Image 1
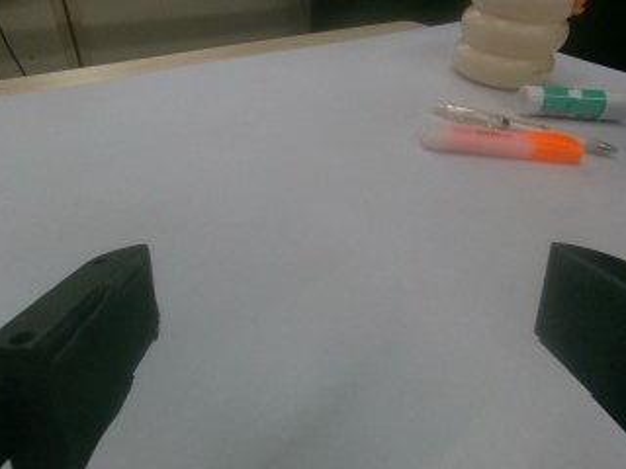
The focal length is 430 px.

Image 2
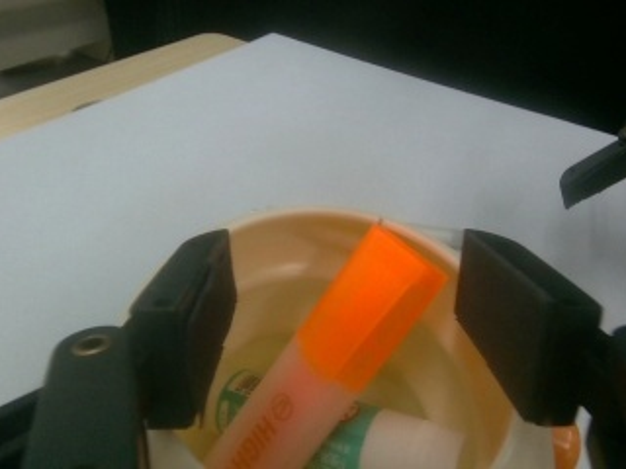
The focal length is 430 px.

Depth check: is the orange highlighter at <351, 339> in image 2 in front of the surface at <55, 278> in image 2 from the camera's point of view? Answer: yes
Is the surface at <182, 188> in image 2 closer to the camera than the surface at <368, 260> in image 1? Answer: no
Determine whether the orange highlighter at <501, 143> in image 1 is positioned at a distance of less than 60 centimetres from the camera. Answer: yes
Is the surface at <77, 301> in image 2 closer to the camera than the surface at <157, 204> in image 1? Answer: yes
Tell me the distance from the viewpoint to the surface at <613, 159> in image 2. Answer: about 23.3 centimetres
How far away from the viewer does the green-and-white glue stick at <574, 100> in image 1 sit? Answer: about 37.5 centimetres
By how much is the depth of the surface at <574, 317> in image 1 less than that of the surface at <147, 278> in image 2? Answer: 14.2 centimetres
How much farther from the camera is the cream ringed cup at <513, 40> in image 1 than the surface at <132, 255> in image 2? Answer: 16.6 centimetres
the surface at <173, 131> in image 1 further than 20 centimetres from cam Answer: yes
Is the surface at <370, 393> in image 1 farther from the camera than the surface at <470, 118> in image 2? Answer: no
